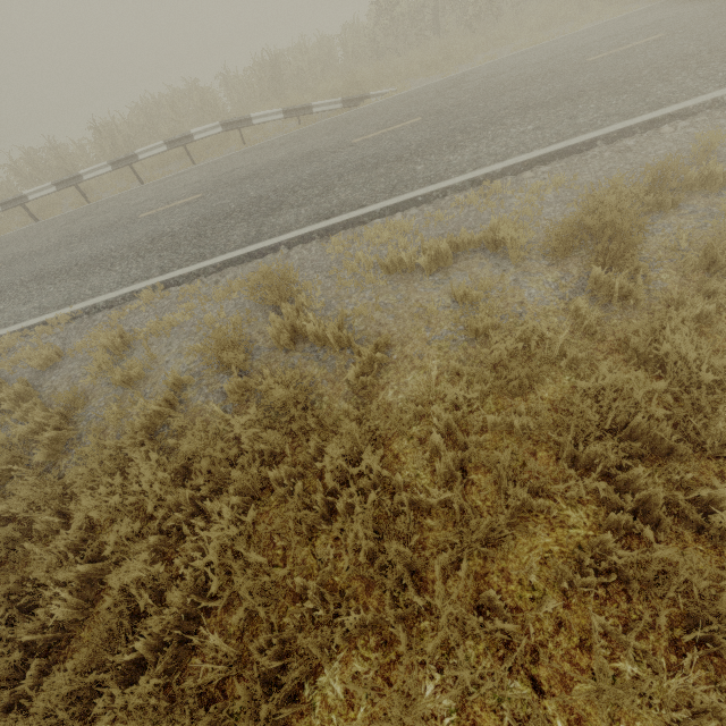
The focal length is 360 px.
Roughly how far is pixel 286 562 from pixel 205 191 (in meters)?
9.48

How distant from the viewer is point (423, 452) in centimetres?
359

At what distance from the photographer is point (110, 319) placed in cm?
669

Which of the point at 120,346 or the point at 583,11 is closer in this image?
the point at 120,346

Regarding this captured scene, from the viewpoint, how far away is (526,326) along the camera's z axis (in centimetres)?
377

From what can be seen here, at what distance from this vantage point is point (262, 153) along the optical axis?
34.9 feet

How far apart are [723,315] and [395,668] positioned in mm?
4506

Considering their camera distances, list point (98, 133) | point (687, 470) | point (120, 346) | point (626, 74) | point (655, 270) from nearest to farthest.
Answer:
point (687, 470) → point (655, 270) → point (120, 346) → point (626, 74) → point (98, 133)

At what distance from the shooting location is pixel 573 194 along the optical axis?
219 inches

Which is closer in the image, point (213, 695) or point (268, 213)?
point (213, 695)

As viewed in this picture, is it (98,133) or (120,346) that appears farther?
(98,133)

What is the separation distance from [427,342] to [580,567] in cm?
258

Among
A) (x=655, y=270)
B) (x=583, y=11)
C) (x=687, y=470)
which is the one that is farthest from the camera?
(x=583, y=11)

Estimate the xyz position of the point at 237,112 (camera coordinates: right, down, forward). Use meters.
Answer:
(-5.71, -11.40, 16.55)

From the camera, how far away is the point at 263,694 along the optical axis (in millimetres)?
2426

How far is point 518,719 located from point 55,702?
311cm

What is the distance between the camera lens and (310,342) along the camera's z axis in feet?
15.9

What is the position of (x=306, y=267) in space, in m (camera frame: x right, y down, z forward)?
(-0.95, -1.63, 6.16)

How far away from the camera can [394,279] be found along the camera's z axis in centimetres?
529

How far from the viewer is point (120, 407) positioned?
4957 mm

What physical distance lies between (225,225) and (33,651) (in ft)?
23.3
